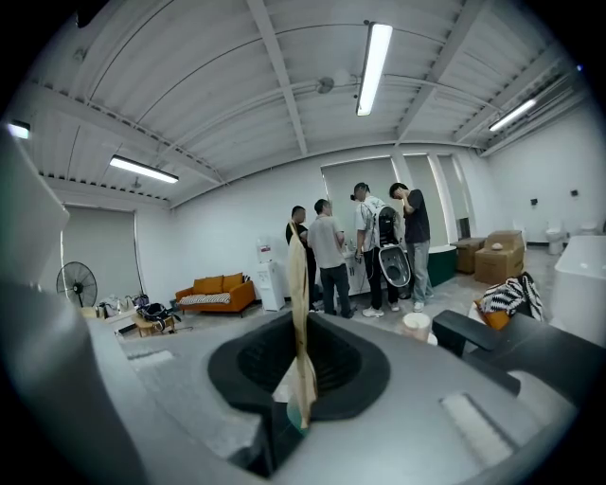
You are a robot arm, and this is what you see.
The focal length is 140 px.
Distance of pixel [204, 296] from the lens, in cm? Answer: Approx. 253.0 cm.
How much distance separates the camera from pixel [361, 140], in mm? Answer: Approx. 2306 mm.
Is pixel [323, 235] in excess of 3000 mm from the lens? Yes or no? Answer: No.
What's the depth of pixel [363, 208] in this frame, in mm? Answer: Approx. 1647 mm.
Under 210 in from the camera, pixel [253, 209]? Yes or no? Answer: Yes.
